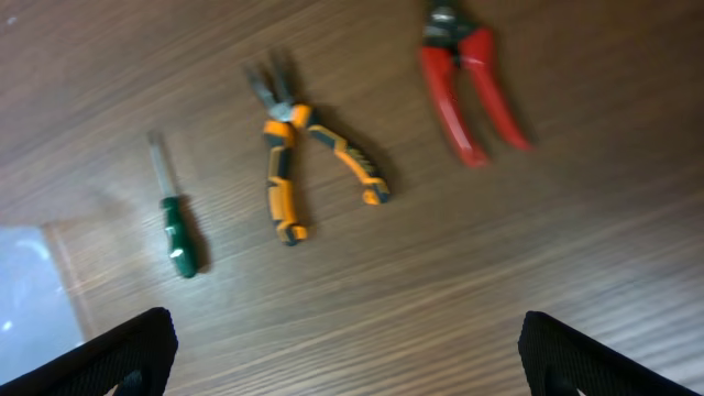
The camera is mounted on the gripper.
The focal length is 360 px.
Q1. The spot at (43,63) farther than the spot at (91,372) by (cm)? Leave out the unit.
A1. 28.3

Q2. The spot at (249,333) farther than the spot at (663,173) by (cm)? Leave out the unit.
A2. 6.3

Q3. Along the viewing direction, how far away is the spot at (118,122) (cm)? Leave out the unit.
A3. 33.4

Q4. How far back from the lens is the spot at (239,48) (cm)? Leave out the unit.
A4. 30.9

